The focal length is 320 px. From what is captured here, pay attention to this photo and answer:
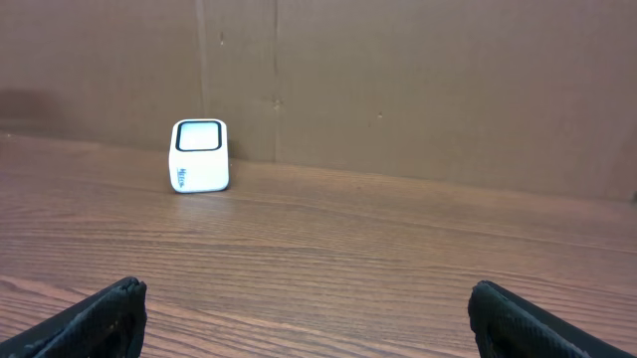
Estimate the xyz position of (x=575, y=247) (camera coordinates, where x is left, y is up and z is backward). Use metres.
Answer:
(-0.360, -0.096, -0.442)

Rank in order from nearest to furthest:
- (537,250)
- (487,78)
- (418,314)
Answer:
1. (418,314)
2. (537,250)
3. (487,78)

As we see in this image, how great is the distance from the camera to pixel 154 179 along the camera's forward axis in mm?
558

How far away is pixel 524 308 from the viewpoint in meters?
0.073

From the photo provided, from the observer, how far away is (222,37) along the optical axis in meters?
0.571

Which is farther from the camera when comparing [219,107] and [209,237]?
[219,107]

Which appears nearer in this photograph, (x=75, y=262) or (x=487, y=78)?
(x=75, y=262)

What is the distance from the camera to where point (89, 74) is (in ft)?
2.132

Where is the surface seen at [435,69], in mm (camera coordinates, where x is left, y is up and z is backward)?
(-200, 181, -536)

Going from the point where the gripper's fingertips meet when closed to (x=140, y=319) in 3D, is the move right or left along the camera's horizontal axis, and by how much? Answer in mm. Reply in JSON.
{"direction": "left", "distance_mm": 51}

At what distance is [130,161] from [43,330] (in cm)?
64.0

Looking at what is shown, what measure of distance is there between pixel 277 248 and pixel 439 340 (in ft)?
0.675

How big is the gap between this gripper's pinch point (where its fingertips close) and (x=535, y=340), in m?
0.054

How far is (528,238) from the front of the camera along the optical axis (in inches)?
17.93

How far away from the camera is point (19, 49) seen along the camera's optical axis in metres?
0.655

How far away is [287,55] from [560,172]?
53.0 centimetres

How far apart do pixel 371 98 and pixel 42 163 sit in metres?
0.617

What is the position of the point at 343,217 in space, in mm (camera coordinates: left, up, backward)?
(-42, -59, -478)

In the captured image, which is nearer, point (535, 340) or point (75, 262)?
point (535, 340)

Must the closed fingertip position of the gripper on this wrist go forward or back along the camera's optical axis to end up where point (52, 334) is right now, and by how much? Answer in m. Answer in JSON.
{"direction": "back", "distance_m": 0.032}

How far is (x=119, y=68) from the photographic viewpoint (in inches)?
24.87

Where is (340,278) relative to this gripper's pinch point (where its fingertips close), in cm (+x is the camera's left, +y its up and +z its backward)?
(-2.9, -7.9, -26.7)

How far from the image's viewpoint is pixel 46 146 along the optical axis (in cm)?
66.9

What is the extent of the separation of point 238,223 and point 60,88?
54.9cm

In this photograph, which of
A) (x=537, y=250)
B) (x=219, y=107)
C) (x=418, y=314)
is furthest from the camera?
(x=219, y=107)

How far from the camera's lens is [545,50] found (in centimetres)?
49.7

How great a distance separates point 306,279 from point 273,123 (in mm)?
351
